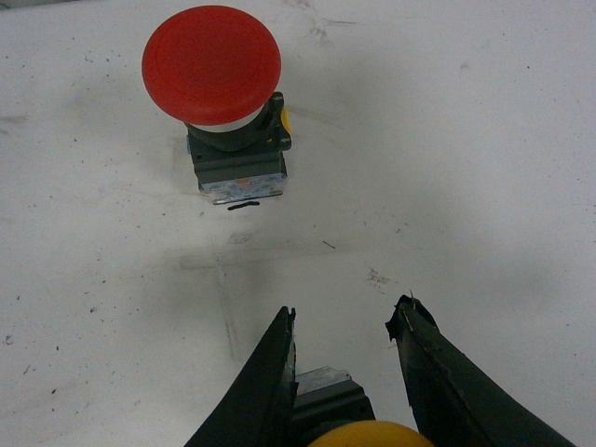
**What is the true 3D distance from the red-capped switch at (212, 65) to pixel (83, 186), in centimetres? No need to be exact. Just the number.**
11

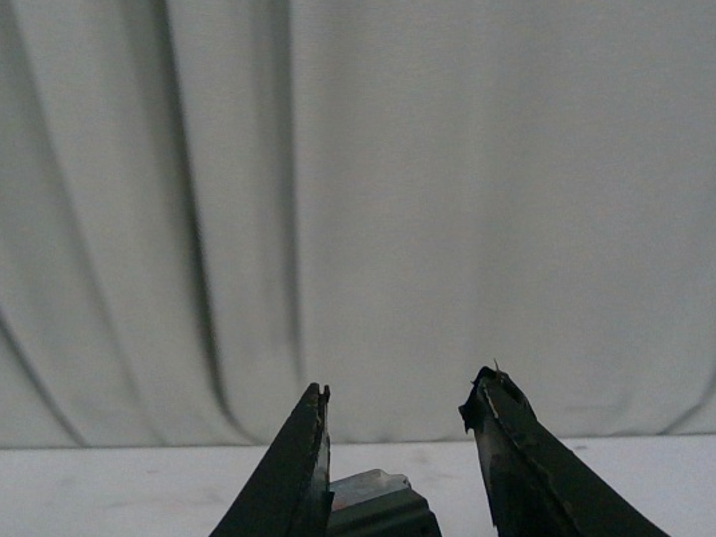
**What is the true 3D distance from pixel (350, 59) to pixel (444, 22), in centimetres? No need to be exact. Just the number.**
5

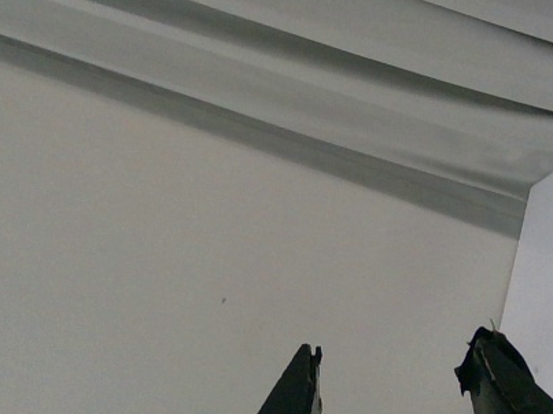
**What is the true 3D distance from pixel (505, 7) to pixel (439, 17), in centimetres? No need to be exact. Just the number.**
6

